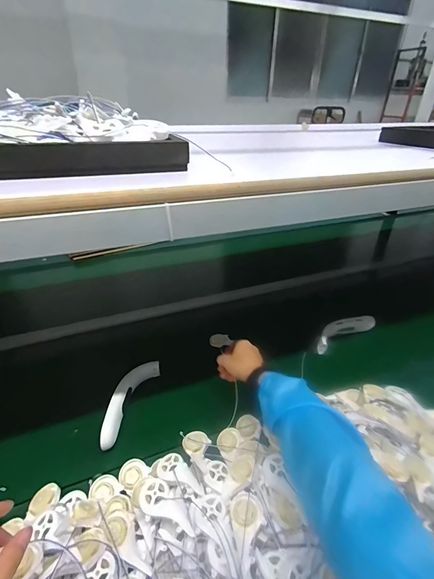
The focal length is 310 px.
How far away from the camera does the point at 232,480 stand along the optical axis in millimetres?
466

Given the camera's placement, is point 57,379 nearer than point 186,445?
No

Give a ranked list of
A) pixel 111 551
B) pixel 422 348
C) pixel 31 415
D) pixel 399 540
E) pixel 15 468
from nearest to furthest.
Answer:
pixel 399 540 → pixel 111 551 → pixel 15 468 → pixel 422 348 → pixel 31 415

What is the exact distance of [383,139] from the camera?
78.3cm

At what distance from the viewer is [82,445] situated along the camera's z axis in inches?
22.31

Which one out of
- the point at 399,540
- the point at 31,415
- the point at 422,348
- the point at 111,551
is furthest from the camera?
the point at 31,415

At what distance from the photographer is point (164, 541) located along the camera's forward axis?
41.4 cm

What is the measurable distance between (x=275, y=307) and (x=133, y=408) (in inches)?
63.77

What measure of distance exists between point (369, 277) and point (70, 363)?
1771 mm

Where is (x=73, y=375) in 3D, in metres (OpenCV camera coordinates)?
(-0.643, 0.387, 1.372)

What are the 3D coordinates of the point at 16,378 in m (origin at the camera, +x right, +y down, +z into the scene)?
(-0.840, 0.373, 1.277)

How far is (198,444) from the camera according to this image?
0.537 meters

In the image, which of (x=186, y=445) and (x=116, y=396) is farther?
(x=116, y=396)

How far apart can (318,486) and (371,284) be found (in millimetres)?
1822

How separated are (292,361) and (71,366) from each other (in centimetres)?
106.5

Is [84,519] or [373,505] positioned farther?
[84,519]

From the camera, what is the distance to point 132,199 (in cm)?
31.0

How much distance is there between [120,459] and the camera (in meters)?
0.552

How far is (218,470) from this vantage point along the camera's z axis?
0.487 metres

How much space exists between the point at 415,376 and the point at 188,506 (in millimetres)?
844

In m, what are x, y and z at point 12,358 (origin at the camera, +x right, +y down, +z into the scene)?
(-0.846, 0.286, 1.263)

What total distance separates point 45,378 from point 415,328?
1.468 meters

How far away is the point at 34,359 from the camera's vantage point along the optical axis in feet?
4.245
